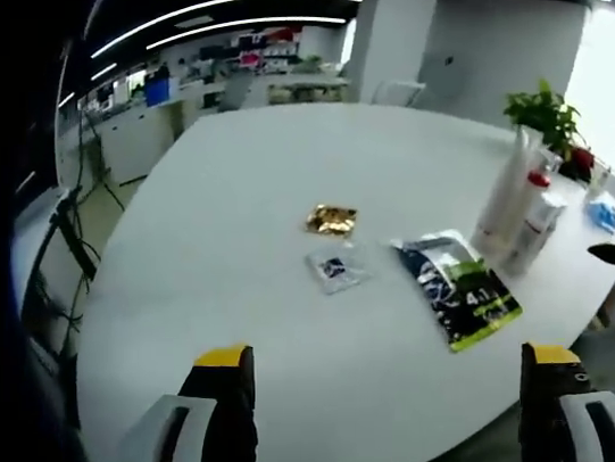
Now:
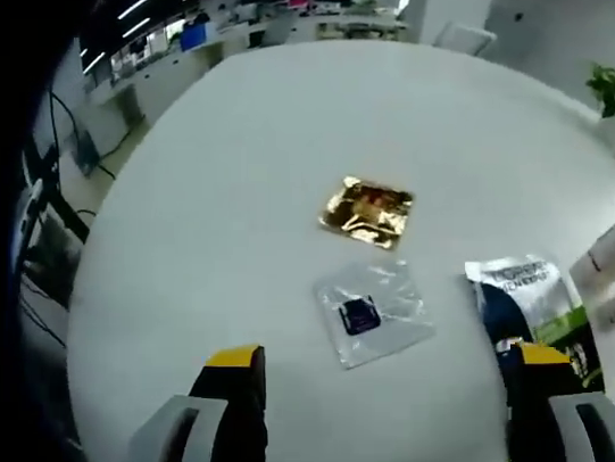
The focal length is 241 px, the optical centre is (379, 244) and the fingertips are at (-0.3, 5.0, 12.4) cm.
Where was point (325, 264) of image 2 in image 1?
[310, 247]
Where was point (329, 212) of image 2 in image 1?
[308, 222]
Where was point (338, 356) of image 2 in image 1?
[323, 288]
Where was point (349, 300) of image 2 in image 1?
[329, 259]
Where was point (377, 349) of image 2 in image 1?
[348, 282]
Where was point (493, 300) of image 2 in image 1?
[414, 258]
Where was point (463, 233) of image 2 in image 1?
[391, 227]
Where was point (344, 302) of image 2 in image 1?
[326, 260]
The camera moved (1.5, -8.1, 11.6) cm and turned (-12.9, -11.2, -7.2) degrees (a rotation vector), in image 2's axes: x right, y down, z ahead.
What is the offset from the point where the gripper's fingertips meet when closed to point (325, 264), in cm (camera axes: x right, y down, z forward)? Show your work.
Same point in image 1: (310, 247)
Lens distortion: small
Without the rotation = (310, 247) rotated by (12.9, 11.2, 7.2) degrees = (361, 187)
Disparity in y = 187 - 264 = -77 px
Pixels from centre = 187 - 244 = -57 px
Depth = (focal length * move down - pixels from centre * move ahead) / disparity = (241 * (-8.1) - (-57) * 11.6) / (-77) = (-1952.1 - (-661.2)) / (-77) = -1290.9 / (-77) = 16.8 cm
Right of the camera = (x - centre x) * depth / focal length = (325 - 379) * 16.8 / 241 = -3.8 cm
Down from the camera = (y - centre y) * depth / focal length = (264 - 244) * 16.8 / 241 = 1.4 cm
From the fingertips = (right, down, depth) - fingertips = (-3.8, 1.4, 16.8) - (-0.3, 5.0, 12.4) = (-3.5, -3.6, 4.4) cm
Between the fingers? no
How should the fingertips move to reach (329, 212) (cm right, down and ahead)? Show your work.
Same point in image 1: (308, 222)
Lens distortion: small
Without the rotation = (308, 222) rotated by (12.9, 11.2, 7.2) degrees = (362, 161)
Disparity in y = 161 - 212 = -51 px
Pixels from centre = 161 - 244 = -83 px
Depth = (focal length * move down - pixels from centre * move ahead) / disparity = (241 * (-8.1) - (-83) * 11.6) / (-51) = (-1952.1 - (-962.8)) / (-51) = -989.3 / (-51) = 19.4 cm
Right of the camera: about -4.2 cm
Down from the camera: about -2.7 cm
From the fingertips = (right, down, depth) - fingertips = (-4.2, -2.7, 19.4) - (-0.3, 5.0, 12.4) = (-3.9, -7.7, 7.0) cm
Between the fingers? no
